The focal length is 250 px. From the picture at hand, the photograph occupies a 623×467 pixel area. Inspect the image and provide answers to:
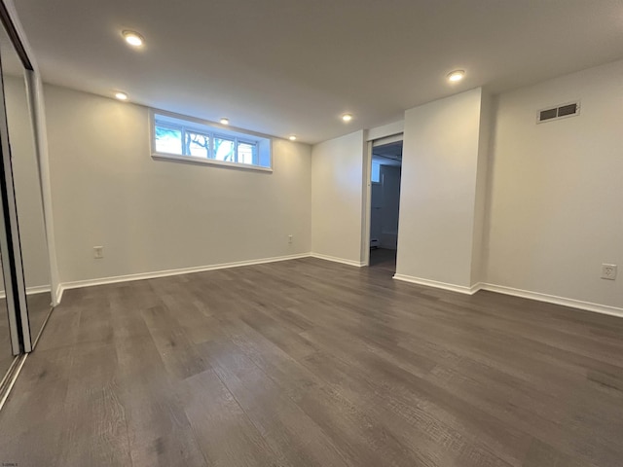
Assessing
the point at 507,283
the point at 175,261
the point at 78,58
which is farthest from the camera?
the point at 175,261

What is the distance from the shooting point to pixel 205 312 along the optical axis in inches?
90.1

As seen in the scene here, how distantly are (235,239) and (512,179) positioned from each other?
3897 millimetres

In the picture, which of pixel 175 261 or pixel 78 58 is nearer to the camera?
pixel 78 58

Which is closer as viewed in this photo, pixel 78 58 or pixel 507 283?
pixel 78 58

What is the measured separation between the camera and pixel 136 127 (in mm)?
3232

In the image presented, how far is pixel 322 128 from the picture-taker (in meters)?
4.12

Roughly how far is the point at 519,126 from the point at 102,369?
4.24 m

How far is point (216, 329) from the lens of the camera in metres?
1.97

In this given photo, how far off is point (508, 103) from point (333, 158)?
262 cm

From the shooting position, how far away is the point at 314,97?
117 inches

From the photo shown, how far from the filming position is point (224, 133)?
162 inches

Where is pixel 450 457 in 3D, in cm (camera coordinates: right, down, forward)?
(52, 83, 93)

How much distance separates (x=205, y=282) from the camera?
10.6 ft

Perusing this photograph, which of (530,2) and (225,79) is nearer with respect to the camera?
(530,2)

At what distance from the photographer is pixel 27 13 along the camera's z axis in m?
1.70

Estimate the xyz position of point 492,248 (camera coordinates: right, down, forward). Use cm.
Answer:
(218, 18, 301)

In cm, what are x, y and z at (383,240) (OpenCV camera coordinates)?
(193, 20, 671)

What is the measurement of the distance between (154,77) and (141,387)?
2767mm

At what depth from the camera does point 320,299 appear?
8.79 ft

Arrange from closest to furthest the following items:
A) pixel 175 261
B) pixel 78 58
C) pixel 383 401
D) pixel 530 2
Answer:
1. pixel 383 401
2. pixel 530 2
3. pixel 78 58
4. pixel 175 261

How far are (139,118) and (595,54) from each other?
4.79m

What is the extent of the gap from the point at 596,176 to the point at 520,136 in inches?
30.4
